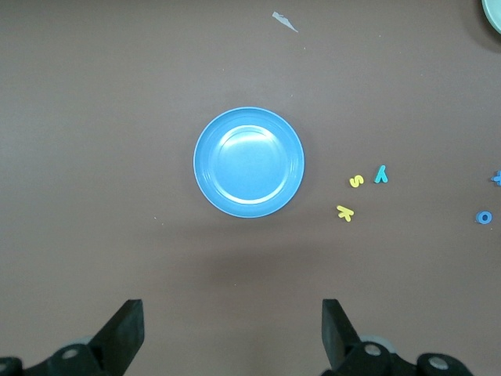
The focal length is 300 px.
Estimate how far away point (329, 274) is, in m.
0.590
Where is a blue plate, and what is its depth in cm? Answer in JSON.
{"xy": [249, 157], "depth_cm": 55.8}
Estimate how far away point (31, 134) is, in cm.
56.3
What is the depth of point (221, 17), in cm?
53.4
